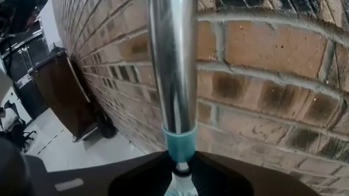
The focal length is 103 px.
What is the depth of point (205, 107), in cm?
17.8
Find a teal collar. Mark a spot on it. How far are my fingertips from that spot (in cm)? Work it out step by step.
Where the fingertips would meet: at (177, 150), depth ≈ 10.7 cm
Teal collar: at (180, 143), depth ≈ 8.2 cm
Forward = object depth - fingertip depth = 8.2 - 10.7 = -2.5 cm
Right of the fingertips ≈ 0.4 cm
Down from the fingertips ≈ -1.8 cm
Distance = √(forward² + right² + down²) = √((-2.5)² + 0.4² + (-1.8)²) = 3.1 cm
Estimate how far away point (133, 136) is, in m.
0.754
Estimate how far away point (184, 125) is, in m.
0.077
